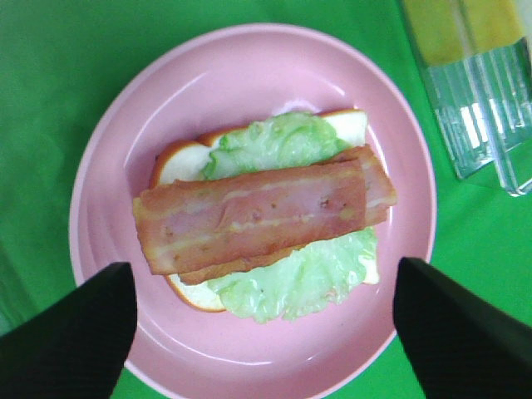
How far should the fingers shift up or down, in the wrist frame, to be in line with the lettuce leaf near (283, 145), in cm? No need to be exact.
Up: 1 cm

left/right distance from the fingertips to the lettuce leaf near (283, 145)
Answer in cm. No need to be exact.
Right: 1 cm

Determine if the end effector, advanced 5 cm along its pointing direction, would still be short of the lettuce leaf near (283, 145). Yes or no?
Yes

